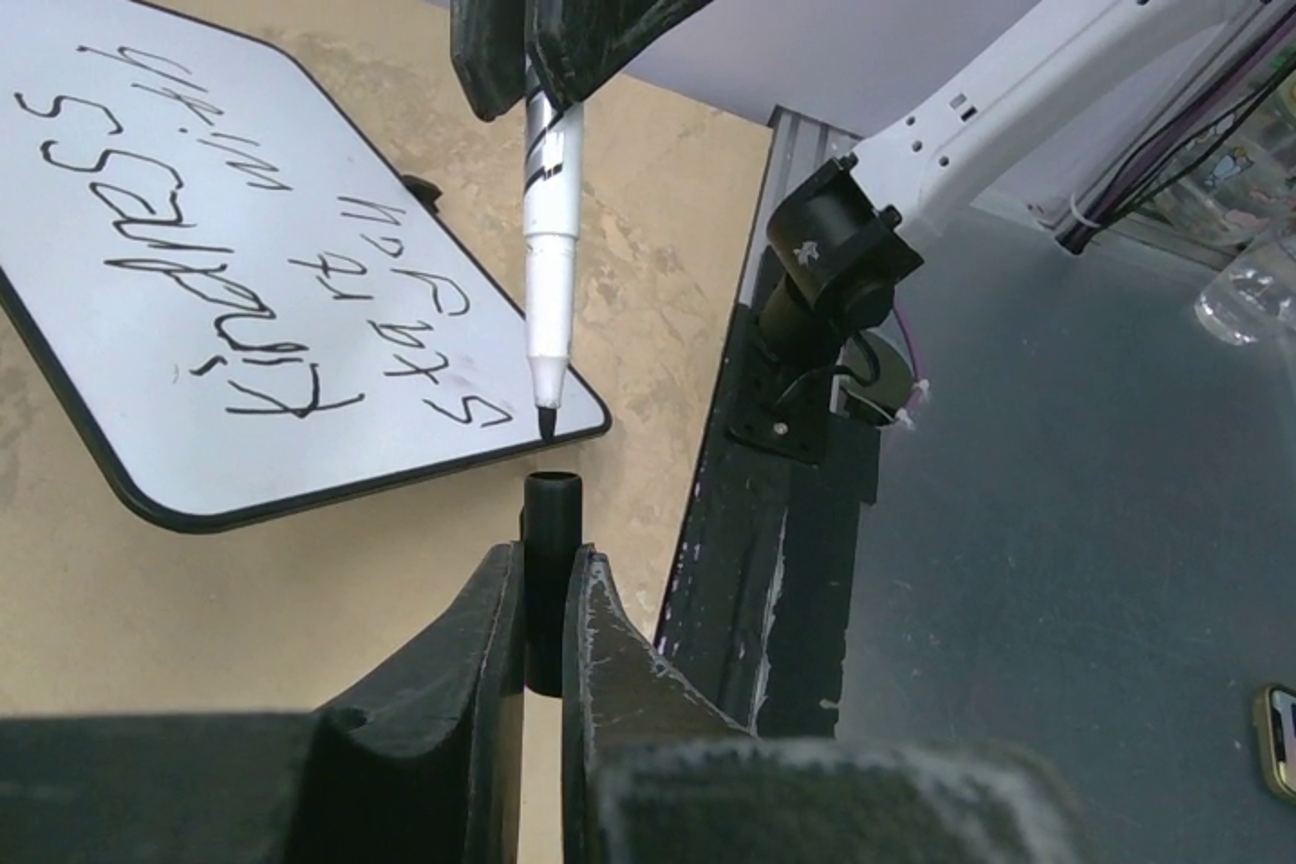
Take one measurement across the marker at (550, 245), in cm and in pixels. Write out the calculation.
Actual span ≈ 5.6 cm
Edges: (543, 436), (555, 113)
Apparent span = sqrt((555 - 543)^2 + (436 - 113)^2) = 323 px
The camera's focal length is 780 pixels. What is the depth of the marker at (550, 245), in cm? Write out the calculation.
Depth = focal length * actual span / apparent span = 780 * 5.6 / 323 = 13.5 cm
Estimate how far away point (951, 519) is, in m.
0.539
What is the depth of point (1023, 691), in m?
0.482
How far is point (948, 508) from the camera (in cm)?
54.3
